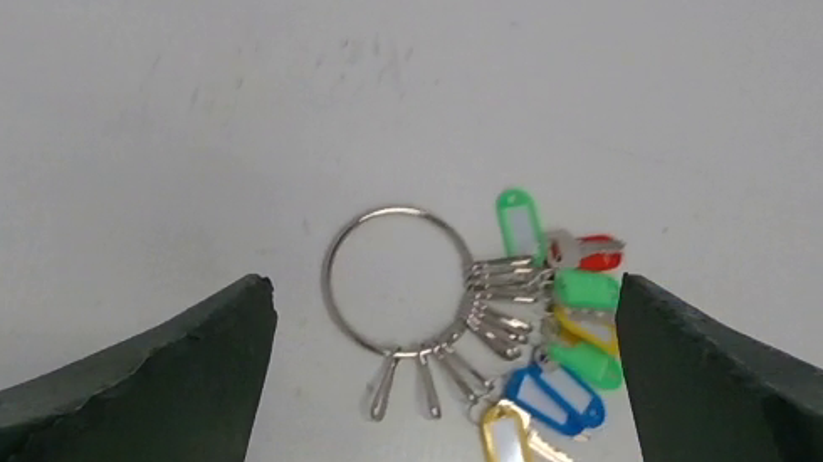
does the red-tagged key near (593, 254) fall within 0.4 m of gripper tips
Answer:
Yes.
